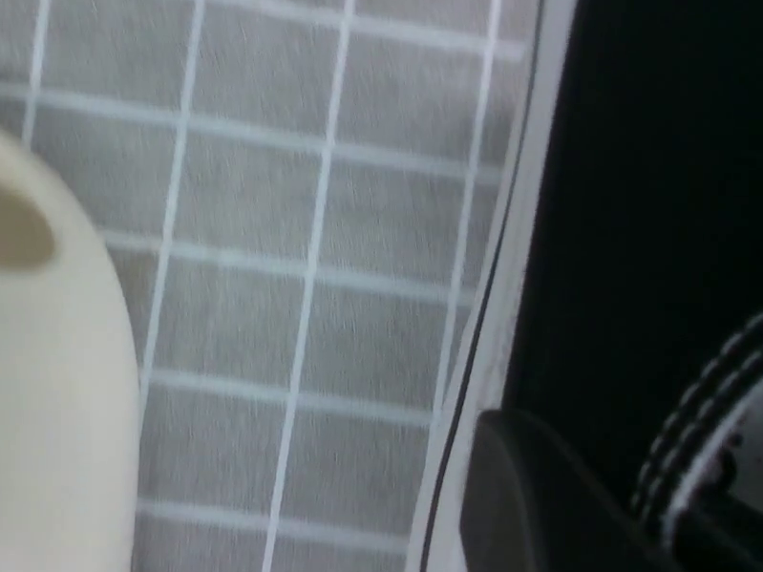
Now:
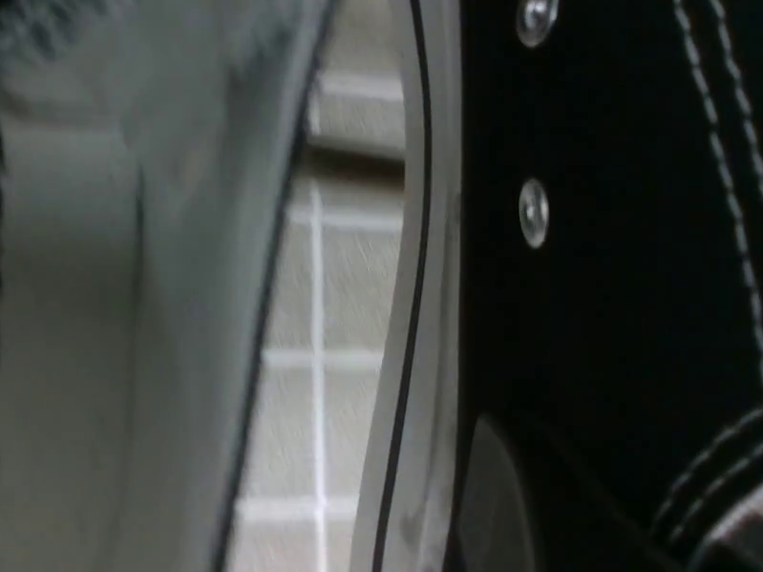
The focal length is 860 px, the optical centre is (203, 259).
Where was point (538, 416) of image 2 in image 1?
on the gripper
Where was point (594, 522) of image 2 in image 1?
on the gripper
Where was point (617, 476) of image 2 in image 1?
on the gripper
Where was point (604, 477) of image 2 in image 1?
on the gripper
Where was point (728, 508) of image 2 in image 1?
on the gripper
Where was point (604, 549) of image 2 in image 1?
on the gripper
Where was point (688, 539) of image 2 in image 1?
on the gripper
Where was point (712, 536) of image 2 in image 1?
on the gripper
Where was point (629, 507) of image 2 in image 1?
on the gripper
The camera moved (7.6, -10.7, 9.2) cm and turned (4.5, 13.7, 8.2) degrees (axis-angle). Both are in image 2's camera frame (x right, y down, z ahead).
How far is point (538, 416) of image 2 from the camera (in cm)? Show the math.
Same point in image 1: it moves with the camera, so can't triangulate
Estimated depth: about 10.7 cm
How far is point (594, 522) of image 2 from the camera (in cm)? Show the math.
Same point in image 1: it moves with the camera, so can't triangulate
Estimated depth: about 8.4 cm
